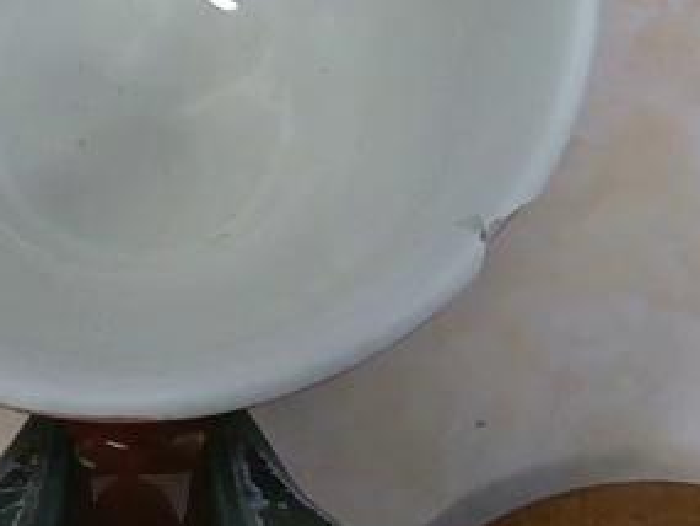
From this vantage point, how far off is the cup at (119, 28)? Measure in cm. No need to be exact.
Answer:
Looking through the camera, the cup at (119, 28) is about 19cm away.
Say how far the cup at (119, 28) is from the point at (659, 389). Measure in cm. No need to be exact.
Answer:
The vector from the cup at (119, 28) to the point at (659, 389) has a length of 12cm.
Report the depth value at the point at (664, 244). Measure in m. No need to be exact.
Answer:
From where the picture was taken, the point at (664, 244) is about 0.21m away.
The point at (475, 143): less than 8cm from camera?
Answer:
No
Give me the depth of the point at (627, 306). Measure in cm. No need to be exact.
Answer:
The distance from the camera to the point at (627, 306) is 21cm.
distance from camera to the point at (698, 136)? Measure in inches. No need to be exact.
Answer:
In camera coordinates, the point at (698, 136) has a depth of 9in.
